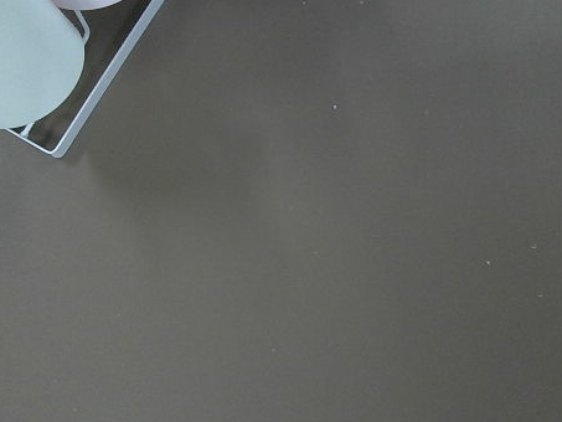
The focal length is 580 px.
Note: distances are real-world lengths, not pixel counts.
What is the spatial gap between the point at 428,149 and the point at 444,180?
0.89 inches

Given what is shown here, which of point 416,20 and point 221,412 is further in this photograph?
point 416,20

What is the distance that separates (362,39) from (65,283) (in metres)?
0.256

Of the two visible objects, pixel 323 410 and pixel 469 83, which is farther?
pixel 469 83

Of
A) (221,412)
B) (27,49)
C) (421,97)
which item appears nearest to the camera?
(27,49)

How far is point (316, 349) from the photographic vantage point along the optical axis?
36.5 cm

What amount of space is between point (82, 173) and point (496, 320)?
280 millimetres

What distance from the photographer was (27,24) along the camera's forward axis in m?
0.257

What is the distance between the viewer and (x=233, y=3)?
39.5cm

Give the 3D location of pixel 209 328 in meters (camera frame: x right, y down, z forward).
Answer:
(-0.045, 0.074, 0.365)

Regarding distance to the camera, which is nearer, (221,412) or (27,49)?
(27,49)

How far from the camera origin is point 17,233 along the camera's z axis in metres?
0.372

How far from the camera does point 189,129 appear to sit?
38.2cm

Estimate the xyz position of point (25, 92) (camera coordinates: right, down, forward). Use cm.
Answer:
(-12.6, -5.9, 27.6)

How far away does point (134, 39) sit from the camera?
386 millimetres

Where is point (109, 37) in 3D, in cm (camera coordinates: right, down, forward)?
(-11.9, -12.0, 38.8)

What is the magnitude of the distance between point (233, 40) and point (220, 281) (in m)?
0.164

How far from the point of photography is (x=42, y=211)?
37.4cm

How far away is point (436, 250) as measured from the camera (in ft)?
1.226

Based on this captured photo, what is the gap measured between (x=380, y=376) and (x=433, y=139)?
15.4cm

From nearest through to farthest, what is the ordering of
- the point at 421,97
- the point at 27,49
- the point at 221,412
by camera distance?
the point at 27,49, the point at 221,412, the point at 421,97

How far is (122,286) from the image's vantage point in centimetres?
36.8

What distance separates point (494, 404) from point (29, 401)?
28.5 cm
